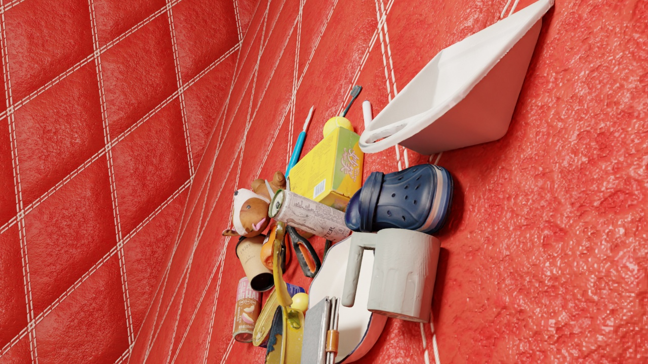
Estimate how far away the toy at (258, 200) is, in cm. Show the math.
Edges: (277, 171), (246, 237)
Actual size parallel to the image plane ~ 17.6 cm
Size in the image = sqrt((277 - 246)**2 + (237 - 171)**2) = 73 px
Focal length ~ 460 px
Depth = focal length * actual size / size in the image = 460 * 17.6 / 73 = 110.9 cm
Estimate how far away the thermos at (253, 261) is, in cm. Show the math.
Edges: (248, 237), (260, 292)
Actual size parallel to the image plane ~ 13.3 cm
Size in the image = sqrt((260 - 248)**2 + (292 - 237)**2) = 56 px
Depth = focal length * actual size / size in the image = 460 * 13.3 / 56 = 109.2 cm
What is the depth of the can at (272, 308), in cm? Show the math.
Edges: (296, 285), (253, 345)
Actual size parallel to the image plane ~ 14.7 cm
Size in the image = sqrt((296 - 253)**2 + (345 - 285)**2) = 74 px
Depth = focal length * actual size / size in the image = 460 * 14.7 / 74 = 91.4 cm
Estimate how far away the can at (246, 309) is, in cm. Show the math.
Edges: (246, 277), (239, 341)
Actual size parallel to the image plane ~ 15.2 cm
Size in the image = sqrt((246 - 239)**2 + (341 - 277)**2) = 64 px
Depth = focal length * actual size / size in the image = 460 * 15.2 / 64 = 109.2 cm
